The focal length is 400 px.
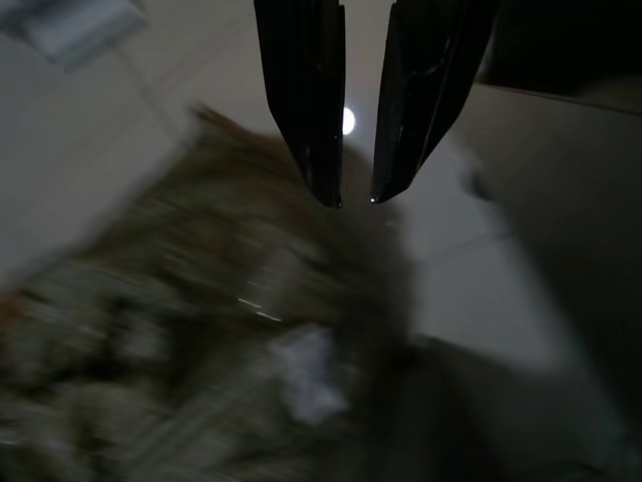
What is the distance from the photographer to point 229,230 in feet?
1.579

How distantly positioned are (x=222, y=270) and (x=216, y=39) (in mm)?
466

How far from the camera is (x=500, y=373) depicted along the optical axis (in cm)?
89.3

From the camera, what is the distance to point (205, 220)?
0.481 metres

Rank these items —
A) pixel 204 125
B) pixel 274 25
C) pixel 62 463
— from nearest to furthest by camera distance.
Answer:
pixel 274 25, pixel 62 463, pixel 204 125

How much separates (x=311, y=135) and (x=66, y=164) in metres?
0.992

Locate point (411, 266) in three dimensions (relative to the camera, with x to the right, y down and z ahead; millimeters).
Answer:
(191, 42, 839)

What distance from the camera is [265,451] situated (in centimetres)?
48.3

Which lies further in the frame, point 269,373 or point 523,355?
point 523,355

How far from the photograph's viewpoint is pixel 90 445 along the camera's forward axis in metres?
0.423

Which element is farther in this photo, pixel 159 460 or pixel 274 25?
pixel 159 460

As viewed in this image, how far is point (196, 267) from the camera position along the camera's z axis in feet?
1.476

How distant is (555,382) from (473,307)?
26.2 cm

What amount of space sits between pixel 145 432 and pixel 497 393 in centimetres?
78.4

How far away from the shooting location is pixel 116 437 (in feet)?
1.401

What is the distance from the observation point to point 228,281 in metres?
0.472

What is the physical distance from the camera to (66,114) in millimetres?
833

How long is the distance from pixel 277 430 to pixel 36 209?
0.843 meters

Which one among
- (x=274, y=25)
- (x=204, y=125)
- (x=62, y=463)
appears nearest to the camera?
(x=274, y=25)

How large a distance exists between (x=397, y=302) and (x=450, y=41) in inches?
32.78

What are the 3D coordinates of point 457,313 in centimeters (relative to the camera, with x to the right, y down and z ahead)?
(29.6, 14.5, 85.6)

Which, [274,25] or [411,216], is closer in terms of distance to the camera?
[274,25]

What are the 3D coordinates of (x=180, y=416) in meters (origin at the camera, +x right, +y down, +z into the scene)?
(-0.158, 0.190, 0.441)
